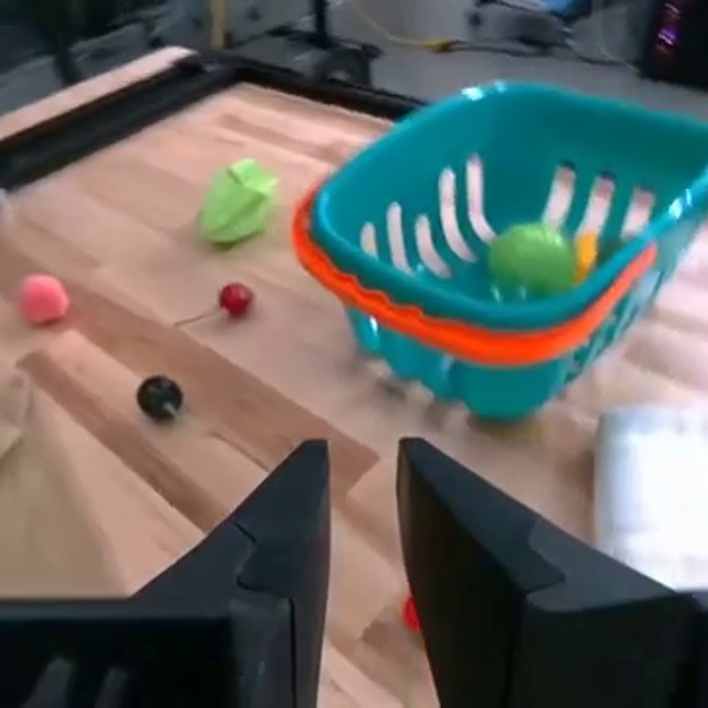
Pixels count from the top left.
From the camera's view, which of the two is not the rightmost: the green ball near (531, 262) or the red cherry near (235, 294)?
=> the red cherry
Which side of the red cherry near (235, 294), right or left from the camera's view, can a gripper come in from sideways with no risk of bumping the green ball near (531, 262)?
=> left
